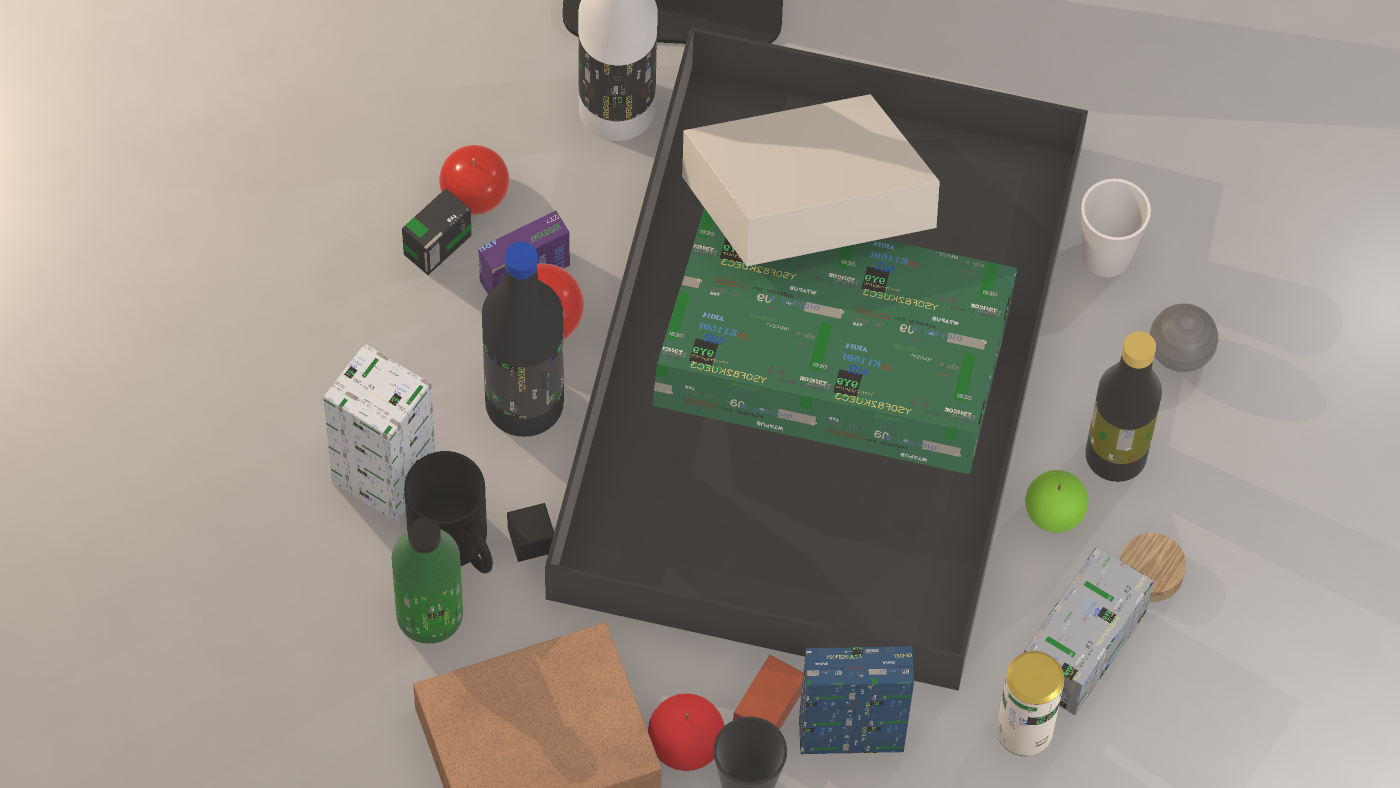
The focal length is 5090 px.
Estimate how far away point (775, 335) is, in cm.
482.9
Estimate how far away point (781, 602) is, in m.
4.816
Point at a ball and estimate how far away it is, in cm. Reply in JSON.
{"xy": [1184, 337], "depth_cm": 488.2}
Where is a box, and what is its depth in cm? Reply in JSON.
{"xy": [378, 429], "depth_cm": 468.2}
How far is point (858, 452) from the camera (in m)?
4.887
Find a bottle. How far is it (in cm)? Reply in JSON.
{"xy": [1125, 412], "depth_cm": 475.4}
